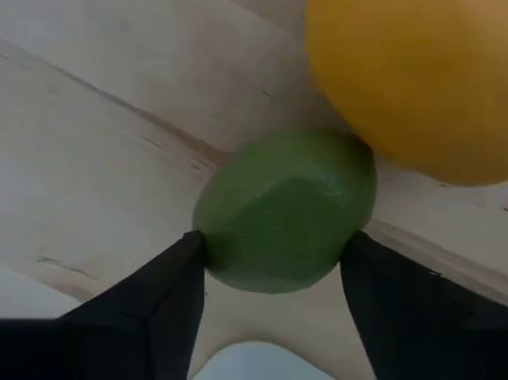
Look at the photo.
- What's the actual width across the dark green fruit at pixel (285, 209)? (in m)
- 0.041 m
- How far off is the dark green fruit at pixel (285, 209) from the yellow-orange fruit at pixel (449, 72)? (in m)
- Roughly 0.048 m.
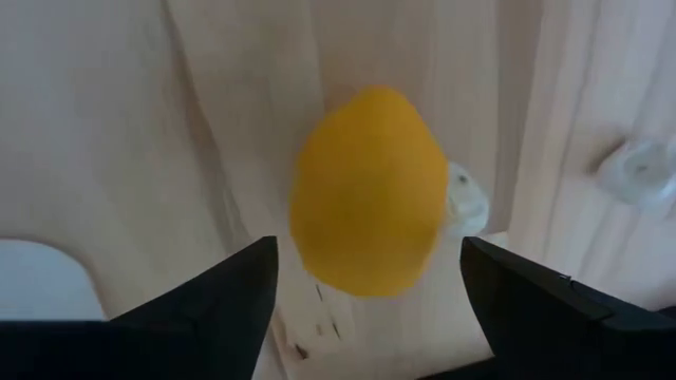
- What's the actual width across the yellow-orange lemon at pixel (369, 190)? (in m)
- 0.057 m
